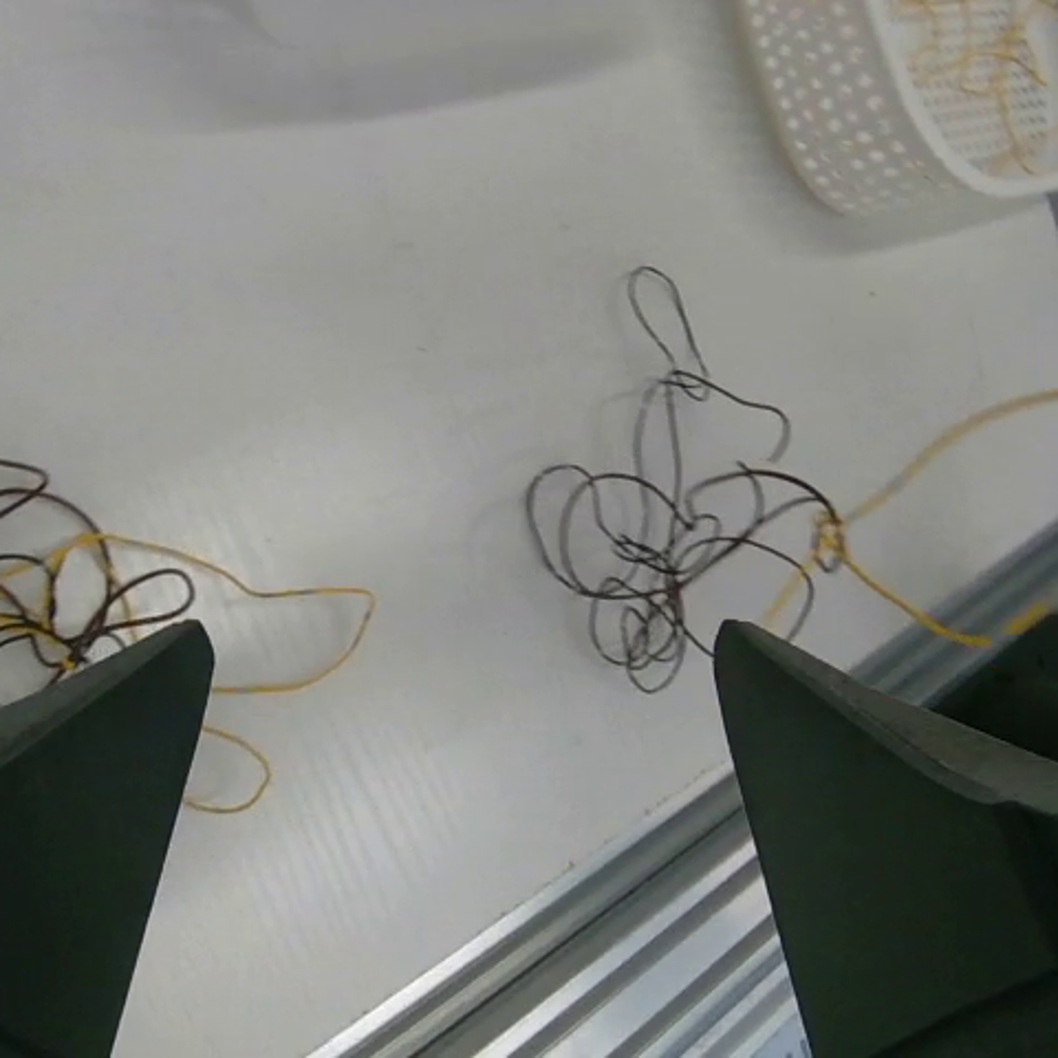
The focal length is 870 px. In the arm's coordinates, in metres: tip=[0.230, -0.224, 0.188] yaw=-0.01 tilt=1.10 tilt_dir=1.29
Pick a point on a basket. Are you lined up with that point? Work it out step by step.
Basket: at (907, 100)
Going straight down, the gripper lands at: (232, 659)
Offset right in the picture: about 0.269 m
Offset up in the picture: about 0.247 m
Picture right, in the arm's axes = (cos(yaw), sin(yaw)) = (cos(-0.01), sin(-0.01)) = (1.000, -0.010)
Picture up, in the arm's axes = (-sin(yaw), cos(yaw)) = (0.010, 1.000)
Move = offset right * picture right + offset up * picture up = 0.269 * (1.000, -0.010) + 0.247 * (0.010, 1.000) = (0.271, 0.244) m
Goal = tip + move = (0.230, -0.224) + (0.271, 0.244) = (0.501, 0.020) m
Distance to move = sqrt(0.271^2 + 0.244^2) = 0.365 m
Lined up (within 0.02 m)? 0.365 >= 0.02, so no
